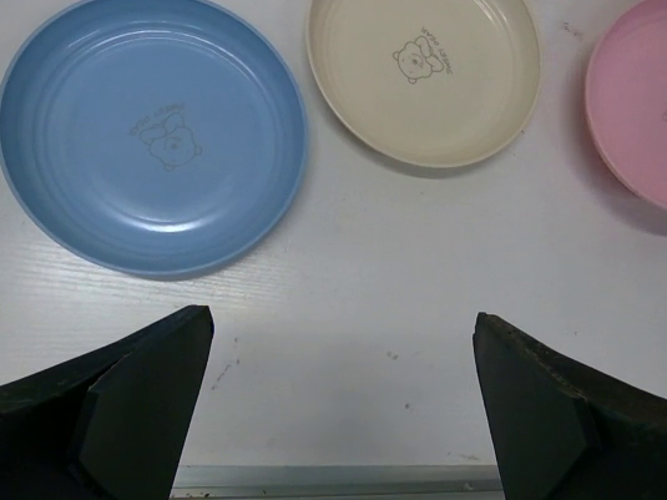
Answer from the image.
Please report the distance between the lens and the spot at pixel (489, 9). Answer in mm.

About 423 millimetres.

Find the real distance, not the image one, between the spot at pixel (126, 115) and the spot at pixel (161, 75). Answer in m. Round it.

Estimated: 0.04 metres.

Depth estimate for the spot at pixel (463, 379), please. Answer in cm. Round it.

Roughly 38 centimetres from the viewpoint.

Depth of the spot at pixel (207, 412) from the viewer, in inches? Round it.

Around 14 inches.

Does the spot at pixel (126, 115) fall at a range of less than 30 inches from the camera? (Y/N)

Y.

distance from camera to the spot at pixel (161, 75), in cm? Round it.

The spot at pixel (161, 75) sits about 36 centimetres away.

